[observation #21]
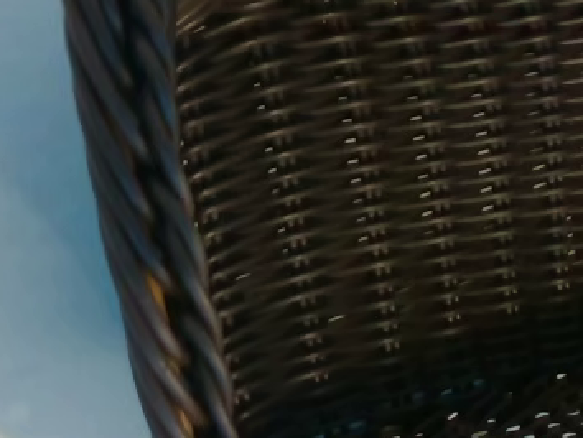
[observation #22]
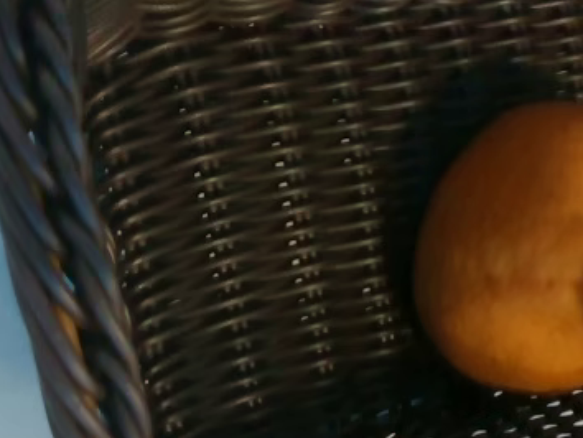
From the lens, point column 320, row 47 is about 156 mm away.
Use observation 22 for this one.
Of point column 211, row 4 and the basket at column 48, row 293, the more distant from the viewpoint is point column 211, row 4.
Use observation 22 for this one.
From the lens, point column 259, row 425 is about 161 mm away.
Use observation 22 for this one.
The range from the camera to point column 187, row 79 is 148 mm.
